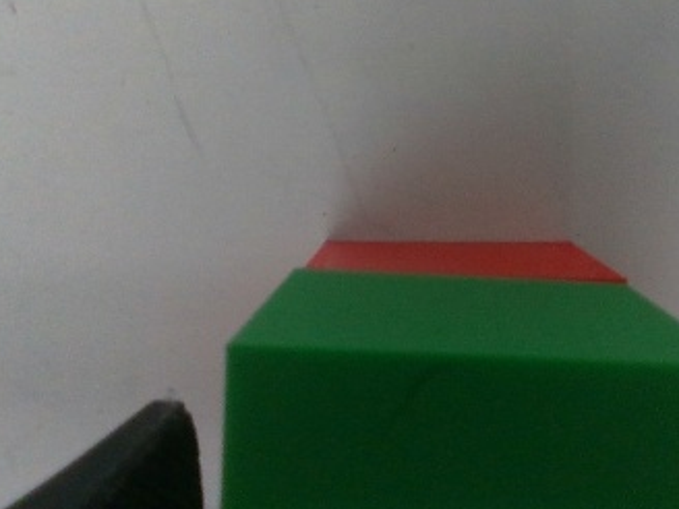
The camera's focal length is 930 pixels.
### In the tool frame, what's the up-or-down component of the offset to the red cube near <468, 259> from the tool axis? I need it in millimetres.
8 mm up

### From the wrist camera's point of view, how high or low is the green cube near <479, 452> relative to the gripper's aim? I need it in millimetres.
14 mm up

